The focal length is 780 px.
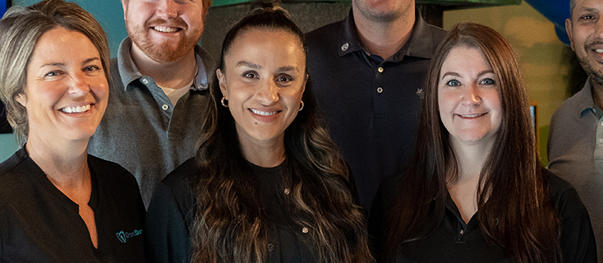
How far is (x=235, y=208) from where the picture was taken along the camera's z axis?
196cm

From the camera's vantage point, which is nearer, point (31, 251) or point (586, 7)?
point (31, 251)

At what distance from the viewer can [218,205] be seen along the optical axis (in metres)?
1.96

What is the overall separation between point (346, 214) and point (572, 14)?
121cm

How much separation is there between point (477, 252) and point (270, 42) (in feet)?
2.49

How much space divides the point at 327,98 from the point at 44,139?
1.16 m

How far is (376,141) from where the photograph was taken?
9.04 ft

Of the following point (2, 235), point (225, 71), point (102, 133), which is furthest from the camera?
point (102, 133)

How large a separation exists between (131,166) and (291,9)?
1752 millimetres

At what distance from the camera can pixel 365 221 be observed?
2149 mm

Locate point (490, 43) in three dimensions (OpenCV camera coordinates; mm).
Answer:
(489, -226, 1976)

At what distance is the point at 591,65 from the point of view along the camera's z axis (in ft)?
8.33

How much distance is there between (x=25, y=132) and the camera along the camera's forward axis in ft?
6.46

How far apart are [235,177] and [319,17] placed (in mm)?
2173

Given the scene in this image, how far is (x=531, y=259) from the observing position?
6.22ft

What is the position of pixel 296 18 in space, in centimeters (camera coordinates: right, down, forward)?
(-3, -58, 401)

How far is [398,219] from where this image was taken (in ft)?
6.77

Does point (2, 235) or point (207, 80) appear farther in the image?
point (207, 80)

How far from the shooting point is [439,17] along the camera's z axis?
14.2 feet

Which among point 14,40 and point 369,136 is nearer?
point 14,40

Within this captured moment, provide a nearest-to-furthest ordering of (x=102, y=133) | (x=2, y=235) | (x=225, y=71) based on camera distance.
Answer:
(x=2, y=235)
(x=225, y=71)
(x=102, y=133)

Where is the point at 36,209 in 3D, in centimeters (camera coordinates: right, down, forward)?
(-59, 17, 185)

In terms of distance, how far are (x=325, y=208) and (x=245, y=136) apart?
0.95ft
